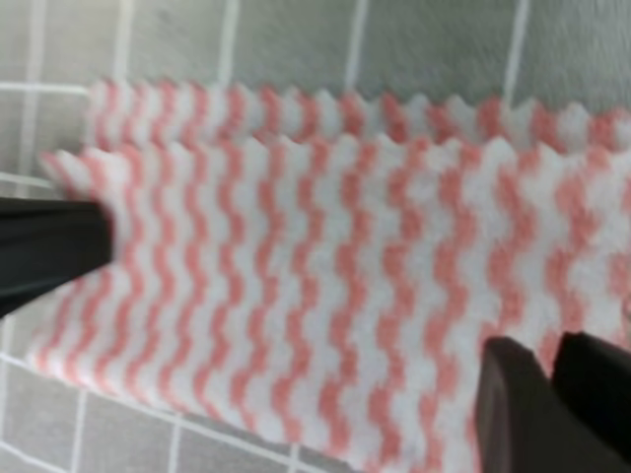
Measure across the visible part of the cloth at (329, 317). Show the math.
True size: about 9.5 cm
Endpoints: (327, 453), (332, 141)
Size in pixels = sqrt((332 - 327)^2 + (453 - 141)^2) = 312 px
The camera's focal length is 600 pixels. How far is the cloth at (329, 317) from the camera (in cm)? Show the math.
Depth = focal length * true size / size in pixels = 600 * 9.5 / 312 = 18.3 cm
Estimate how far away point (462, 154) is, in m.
0.170
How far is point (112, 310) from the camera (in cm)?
22.2
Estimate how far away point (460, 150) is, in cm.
17.0
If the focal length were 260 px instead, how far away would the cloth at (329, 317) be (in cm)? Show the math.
Depth = focal length * true size / size in pixels = 260 * 9.5 / 312 = 7.9 cm
